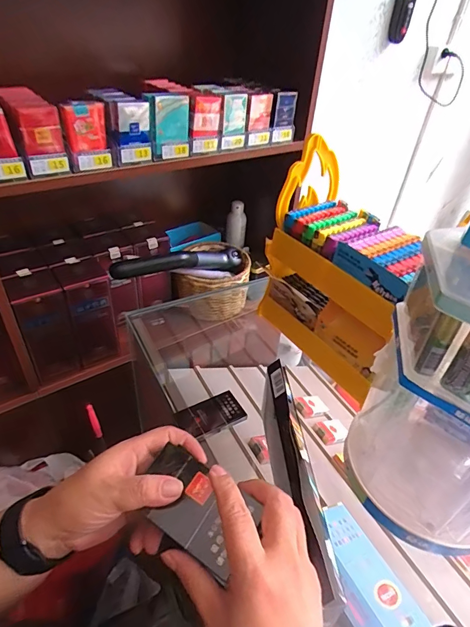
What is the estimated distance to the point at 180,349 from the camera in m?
1.028

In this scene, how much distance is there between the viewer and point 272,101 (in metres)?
0.809

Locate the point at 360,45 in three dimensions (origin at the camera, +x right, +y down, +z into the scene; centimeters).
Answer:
(39.6, -84.4, 123.1)

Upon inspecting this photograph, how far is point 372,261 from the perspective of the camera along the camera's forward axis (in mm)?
539

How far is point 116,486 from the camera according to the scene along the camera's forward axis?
11.79 inches

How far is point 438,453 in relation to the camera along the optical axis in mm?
544

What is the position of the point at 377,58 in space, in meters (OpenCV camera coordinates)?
(0.474, -0.849, 1.298)

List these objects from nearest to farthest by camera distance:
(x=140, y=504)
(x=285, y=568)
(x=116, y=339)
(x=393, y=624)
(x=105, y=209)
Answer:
(x=285, y=568)
(x=140, y=504)
(x=393, y=624)
(x=116, y=339)
(x=105, y=209)

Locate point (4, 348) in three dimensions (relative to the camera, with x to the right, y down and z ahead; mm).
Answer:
(-460, 69, 777)

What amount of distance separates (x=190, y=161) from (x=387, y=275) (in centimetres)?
45.6

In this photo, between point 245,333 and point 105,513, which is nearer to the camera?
point 105,513

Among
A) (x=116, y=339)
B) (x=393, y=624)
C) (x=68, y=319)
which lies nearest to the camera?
(x=393, y=624)

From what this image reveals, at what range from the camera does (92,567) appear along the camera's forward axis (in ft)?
2.463

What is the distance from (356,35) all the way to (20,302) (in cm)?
123.1

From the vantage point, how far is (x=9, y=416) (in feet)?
2.755

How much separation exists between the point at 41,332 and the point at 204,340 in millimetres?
420

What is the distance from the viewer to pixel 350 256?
0.562 m

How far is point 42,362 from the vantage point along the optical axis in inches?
33.54

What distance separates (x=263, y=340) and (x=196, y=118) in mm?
732

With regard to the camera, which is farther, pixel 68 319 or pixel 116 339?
pixel 116 339

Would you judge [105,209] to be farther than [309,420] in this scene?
Yes

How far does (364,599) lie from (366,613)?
0.021m

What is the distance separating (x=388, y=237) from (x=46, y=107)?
1.880ft
